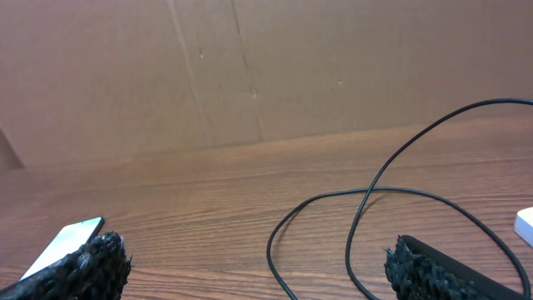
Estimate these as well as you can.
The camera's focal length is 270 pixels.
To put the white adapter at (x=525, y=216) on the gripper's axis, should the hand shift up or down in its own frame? Down
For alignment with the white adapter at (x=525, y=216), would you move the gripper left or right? Right
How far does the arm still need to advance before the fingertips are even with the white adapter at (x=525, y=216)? Around 0.156 metres
